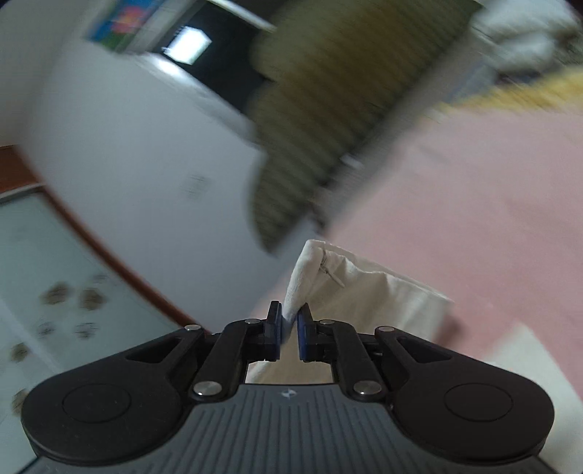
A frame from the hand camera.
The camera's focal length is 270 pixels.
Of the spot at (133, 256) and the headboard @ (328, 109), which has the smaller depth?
the headboard @ (328, 109)

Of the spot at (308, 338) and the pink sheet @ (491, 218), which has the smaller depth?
the spot at (308, 338)

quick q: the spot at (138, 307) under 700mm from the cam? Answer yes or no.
no

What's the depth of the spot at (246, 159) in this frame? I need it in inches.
53.5in

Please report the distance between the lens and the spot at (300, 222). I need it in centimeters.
144.0cm

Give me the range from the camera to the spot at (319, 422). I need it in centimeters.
4.6cm

